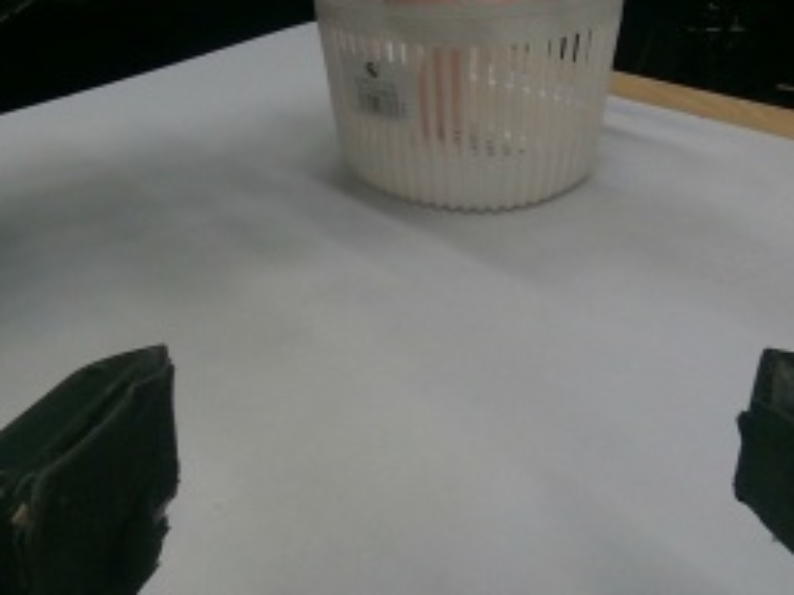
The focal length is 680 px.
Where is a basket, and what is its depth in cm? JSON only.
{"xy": [477, 113], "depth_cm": 30.9}
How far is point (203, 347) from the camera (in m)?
0.275
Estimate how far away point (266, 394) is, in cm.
25.2
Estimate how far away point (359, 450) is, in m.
0.227
